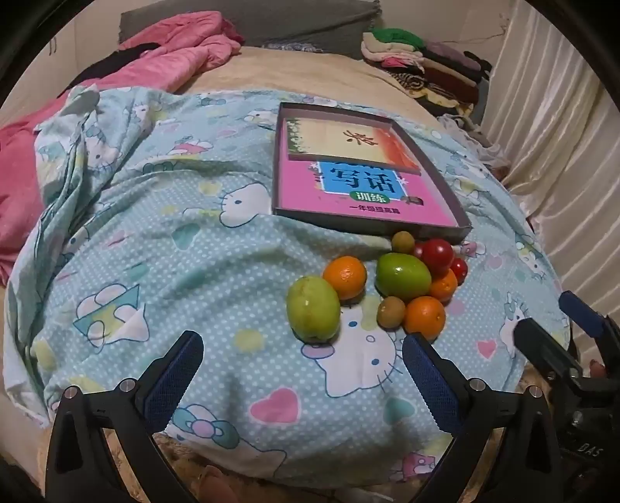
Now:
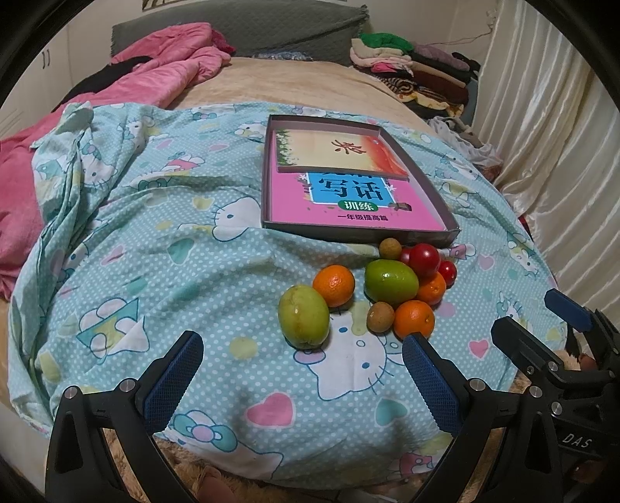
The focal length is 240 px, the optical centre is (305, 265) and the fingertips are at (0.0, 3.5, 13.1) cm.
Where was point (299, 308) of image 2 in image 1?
[310, 300]
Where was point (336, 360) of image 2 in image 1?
[345, 355]
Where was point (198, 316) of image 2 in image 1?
[202, 305]
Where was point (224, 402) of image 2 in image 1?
[226, 397]
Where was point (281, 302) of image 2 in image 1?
[290, 293]
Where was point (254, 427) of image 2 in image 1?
[257, 423]
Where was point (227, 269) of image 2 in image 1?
[234, 256]
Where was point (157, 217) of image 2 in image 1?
[162, 201]
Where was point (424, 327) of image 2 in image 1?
[435, 324]
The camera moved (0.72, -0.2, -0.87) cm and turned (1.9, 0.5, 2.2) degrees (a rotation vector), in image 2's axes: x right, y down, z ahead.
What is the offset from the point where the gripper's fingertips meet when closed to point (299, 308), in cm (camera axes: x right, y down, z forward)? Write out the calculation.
Match in image 1: (310, 300)
Lens distortion: small
Corrected for the turn = (310, 300) rotated by (-1.9, -0.5, -2.2) degrees = (309, 308)
Shift in x = 309 − 299 = 10 px
Pixels from centre = 309 − 305 = 4 px
Depth = (focal length × move right − pixels from centre × move ahead) ÷ shift = (240 × 0.72 − 4 × (-0.87)) ÷ 10 = (172.8 − (-3.48)) ÷ 10 = 176.28 ÷ 10 = 17.6 cm
Right of the camera = (x − centre x) × depth ÷ focal length = (299 − 305) × 17.6 ÷ 240 = -0.4 cm
Down from the camera = (y − centre y) × depth ÷ focal length = (308 − 265) × 17.6 ÷ 240 = 3.2 cm
Offset = (right, down, depth) − fingertips = (-0.4, 3.2, 17.6) − (0.0, 3.5, 13.1) = (-0.4, -0.3, 4.5) cm
Would the fingertips close on that exact spot? no
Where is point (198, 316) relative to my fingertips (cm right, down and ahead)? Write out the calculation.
Match in image 1: (202, 305)
Lens distortion: small
Corrected for the turn = (202, 305) rotated by (-1.9, -0.5, -2.2) degrees = (201, 317)
Shift in x = 201 − 198 = 3 px, too small to triangulate
Estimated depth ≈ 17.2 cm
Right of the camera ≈ -8.3 cm
Down from the camera ≈ 4.0 cm
Offset = (right, down, depth) − fingertips = (-8.3, 4.0, 17.2) − (0.0, 3.5, 13.1) = (-8.3, 0.5, 4.1) cm
Would the fingertips close on that exact spot? no
